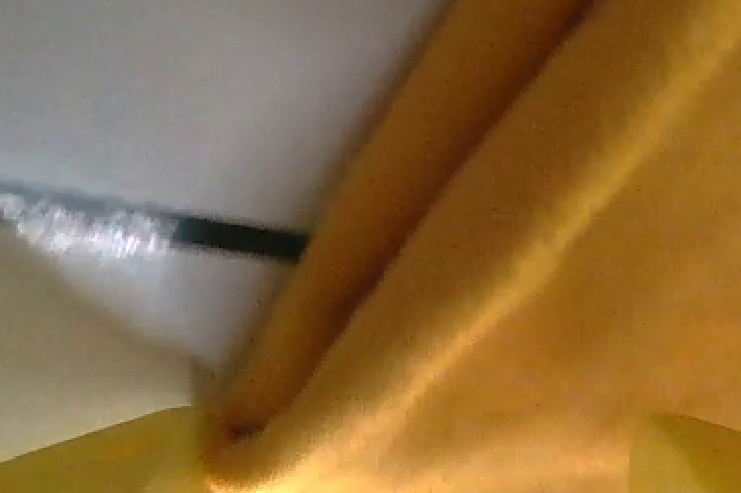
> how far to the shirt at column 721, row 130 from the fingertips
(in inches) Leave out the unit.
2.1
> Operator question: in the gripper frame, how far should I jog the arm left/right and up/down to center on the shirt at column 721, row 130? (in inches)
1.4 to the right, 1.2 up
